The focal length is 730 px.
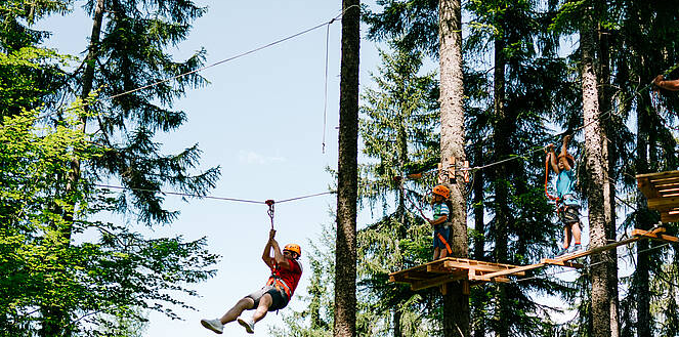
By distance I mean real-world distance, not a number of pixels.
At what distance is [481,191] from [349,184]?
7095mm

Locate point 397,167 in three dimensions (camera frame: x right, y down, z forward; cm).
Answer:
(144, -2, 1757)

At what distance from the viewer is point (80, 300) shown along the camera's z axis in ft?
35.8

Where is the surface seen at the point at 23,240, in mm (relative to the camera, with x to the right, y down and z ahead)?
(-4231, 990, 10384)

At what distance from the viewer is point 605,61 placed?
15348 mm

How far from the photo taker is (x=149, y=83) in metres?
15.7

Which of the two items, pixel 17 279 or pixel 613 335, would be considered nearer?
pixel 17 279

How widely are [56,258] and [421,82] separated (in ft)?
31.6

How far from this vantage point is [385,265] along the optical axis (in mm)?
17906

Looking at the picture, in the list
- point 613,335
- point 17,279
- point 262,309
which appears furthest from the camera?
point 613,335

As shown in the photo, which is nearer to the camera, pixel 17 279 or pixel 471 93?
pixel 17 279

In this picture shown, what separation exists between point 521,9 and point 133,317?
9607 millimetres

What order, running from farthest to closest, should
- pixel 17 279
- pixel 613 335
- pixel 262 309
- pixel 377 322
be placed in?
1. pixel 377 322
2. pixel 613 335
3. pixel 17 279
4. pixel 262 309

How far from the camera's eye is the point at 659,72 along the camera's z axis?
14.7 meters

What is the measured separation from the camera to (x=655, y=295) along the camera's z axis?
60.2 feet

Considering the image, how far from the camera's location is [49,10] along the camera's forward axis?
1581 centimetres

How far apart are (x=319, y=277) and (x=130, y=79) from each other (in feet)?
25.9

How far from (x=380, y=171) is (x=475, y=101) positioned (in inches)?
121

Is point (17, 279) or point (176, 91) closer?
point (17, 279)

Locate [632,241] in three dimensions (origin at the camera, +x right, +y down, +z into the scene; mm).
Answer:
(3429, 843, 8142)

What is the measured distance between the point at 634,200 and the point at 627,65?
320 centimetres

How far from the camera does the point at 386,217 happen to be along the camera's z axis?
17840 millimetres

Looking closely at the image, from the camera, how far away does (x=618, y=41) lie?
15.0 metres
